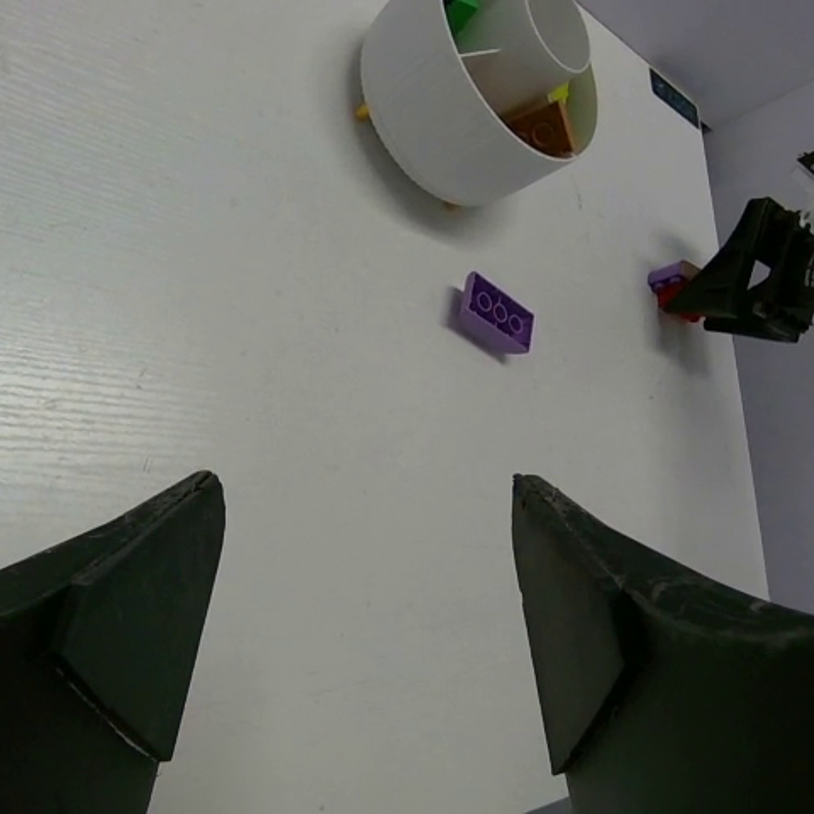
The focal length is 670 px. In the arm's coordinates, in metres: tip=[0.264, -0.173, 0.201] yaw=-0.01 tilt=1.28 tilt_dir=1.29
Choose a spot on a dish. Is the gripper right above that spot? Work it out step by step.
Dish: pixel (445, 128)
Where the gripper would land: (92, 546)
Offset right in the picture ≈ 0.143 m
Offset up in the picture ≈ 0.245 m
Picture right, in the arm's axes = (cos(yaw), sin(yaw)) = (cos(-0.01), sin(-0.01)) = (1.000, -0.010)
Picture up, in the arm's axes = (-sin(yaw), cos(yaw)) = (0.010, 1.000)
Move = offset right × picture right + offset up × picture up = 0.143 × (1.000, -0.010) + 0.245 × (0.010, 1.000) = (0.145, 0.244) m
Goal = tip + move = (0.264, -0.173) + (0.145, 0.244) = (0.409, 0.071) m
Distance to move = √(0.145² + 0.244²) = 0.284 m
Lined up (within 0.02 m)? 0.284 ≥ 0.02, so no
